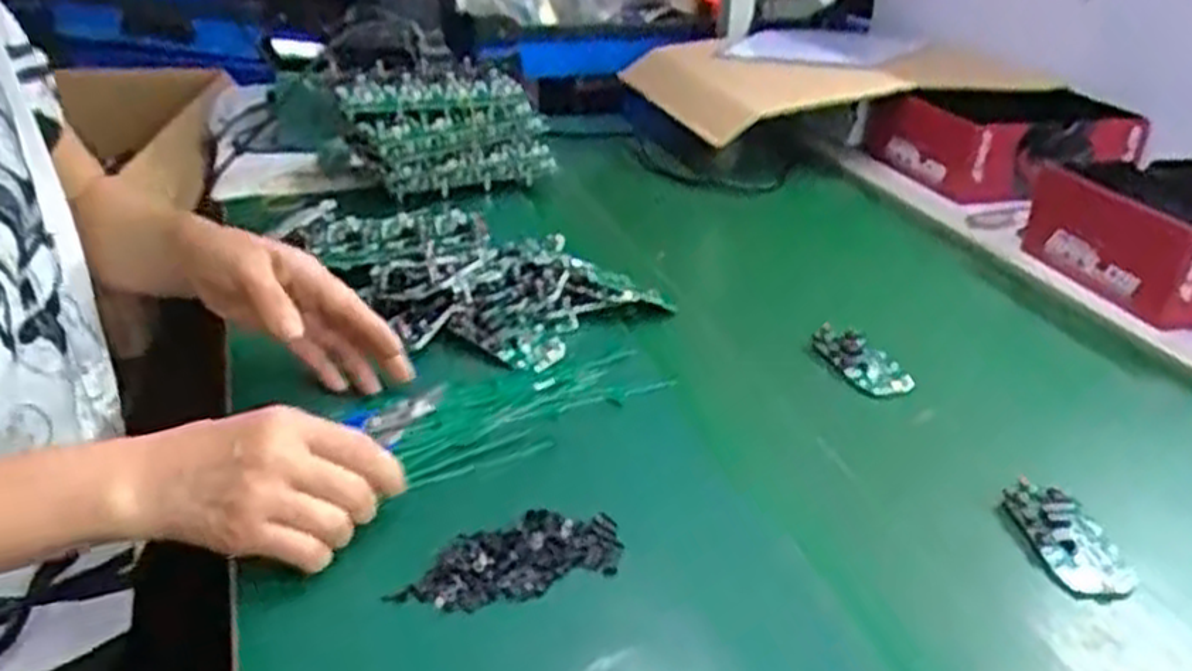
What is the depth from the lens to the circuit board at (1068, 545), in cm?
59.5
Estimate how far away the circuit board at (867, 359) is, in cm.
78.7
